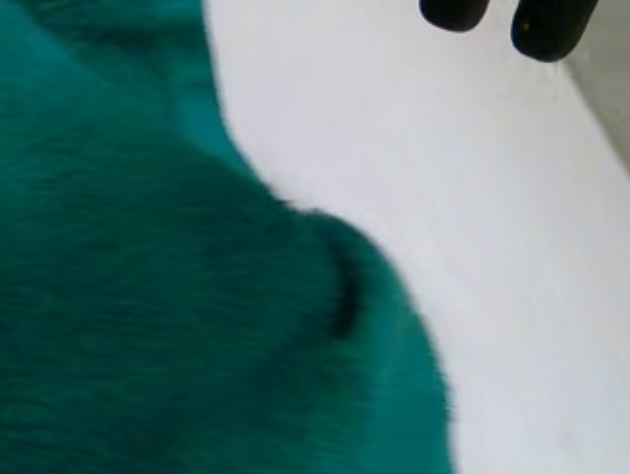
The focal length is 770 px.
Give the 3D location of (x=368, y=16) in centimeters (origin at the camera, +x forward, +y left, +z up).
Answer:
(44.0, -3.0, 12.6)

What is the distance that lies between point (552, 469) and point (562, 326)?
90 millimetres

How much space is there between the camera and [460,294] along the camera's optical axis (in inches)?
13.46

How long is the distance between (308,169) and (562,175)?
0.248 m

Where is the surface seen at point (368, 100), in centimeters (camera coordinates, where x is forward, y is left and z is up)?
(38.4, -2.6, 6.7)

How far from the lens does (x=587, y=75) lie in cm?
63.8

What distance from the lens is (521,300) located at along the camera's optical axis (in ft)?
1.234

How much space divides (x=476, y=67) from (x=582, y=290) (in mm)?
164

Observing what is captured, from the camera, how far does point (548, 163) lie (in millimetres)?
500

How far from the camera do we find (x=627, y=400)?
39.6 centimetres

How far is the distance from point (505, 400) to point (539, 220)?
0.485ft

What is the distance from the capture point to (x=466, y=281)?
35.2 cm

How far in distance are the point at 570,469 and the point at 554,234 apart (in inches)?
6.06

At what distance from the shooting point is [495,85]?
517mm

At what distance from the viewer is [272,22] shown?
0.363m

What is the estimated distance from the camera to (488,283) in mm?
363

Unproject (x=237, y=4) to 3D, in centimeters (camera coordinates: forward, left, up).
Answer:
(35.0, 3.6, 10.7)
